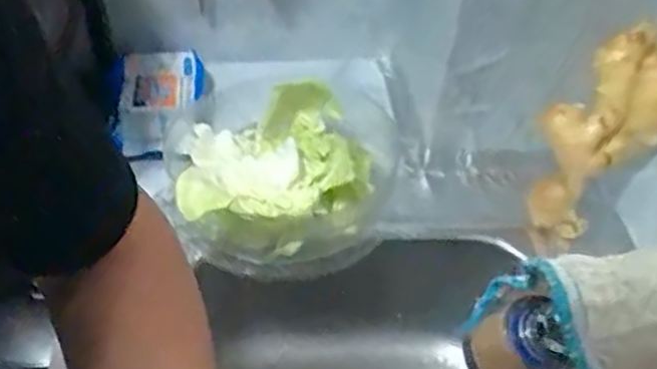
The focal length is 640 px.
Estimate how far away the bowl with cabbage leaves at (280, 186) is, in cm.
68.9
